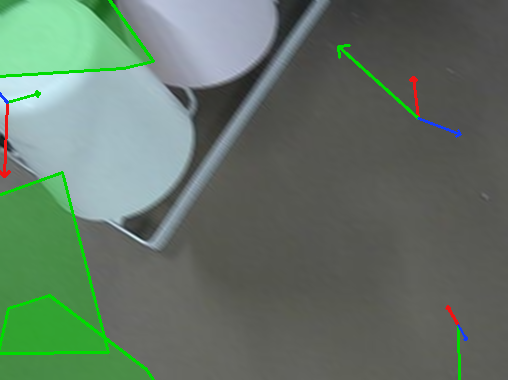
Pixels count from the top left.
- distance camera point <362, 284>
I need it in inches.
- ~16.9 inches.
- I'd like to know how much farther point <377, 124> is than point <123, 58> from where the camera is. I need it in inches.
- ~4.9 inches.
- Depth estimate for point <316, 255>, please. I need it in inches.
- ~17.3 inches.
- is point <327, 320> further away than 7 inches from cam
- Yes.
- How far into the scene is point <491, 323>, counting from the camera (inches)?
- ~16.1 inches.
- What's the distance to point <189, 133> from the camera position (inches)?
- ~14.8 inches.
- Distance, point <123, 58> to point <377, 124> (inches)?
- ~7.0 inches.
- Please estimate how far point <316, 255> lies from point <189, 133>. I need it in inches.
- ~4.4 inches.
